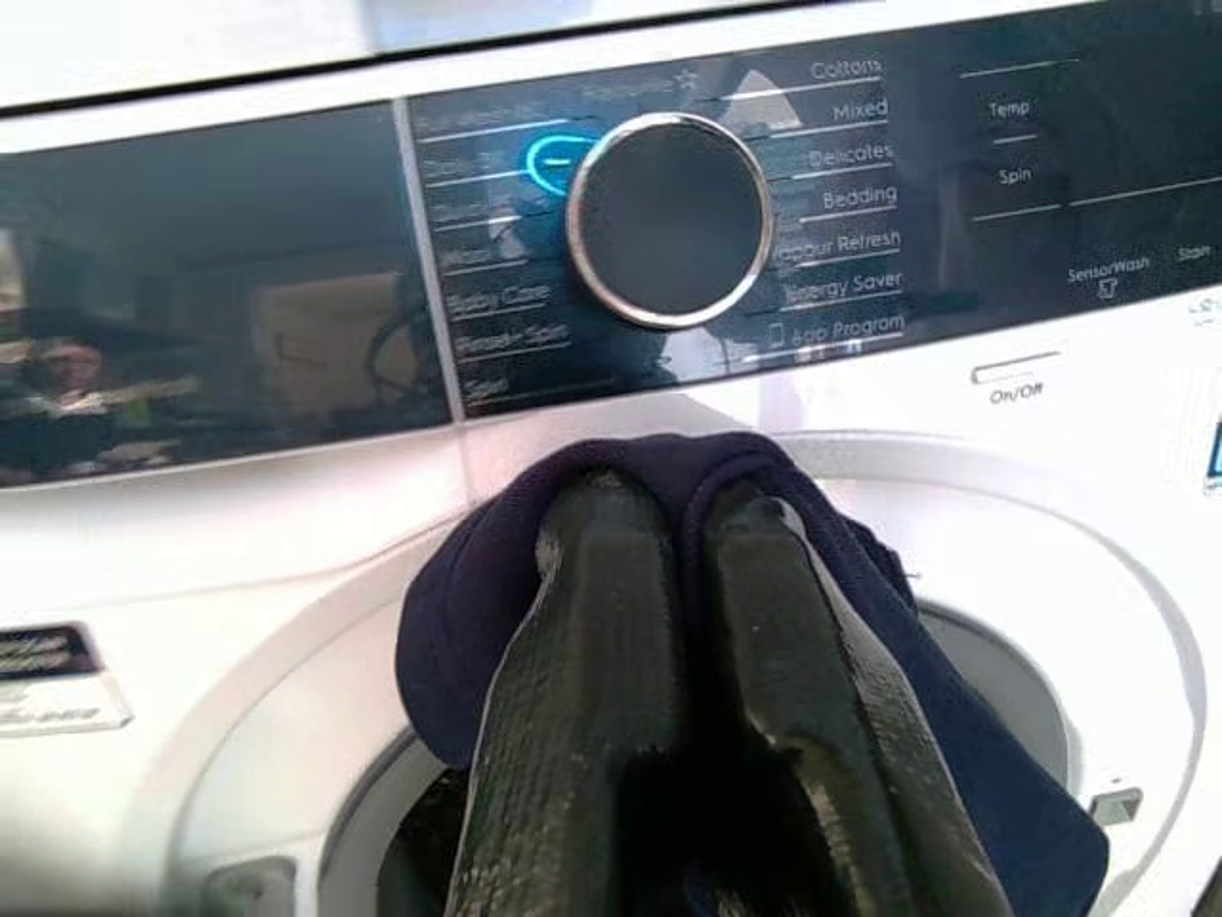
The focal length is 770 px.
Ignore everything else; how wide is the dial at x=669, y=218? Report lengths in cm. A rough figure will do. 5 centimeters
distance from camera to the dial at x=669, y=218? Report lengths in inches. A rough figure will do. 8 inches
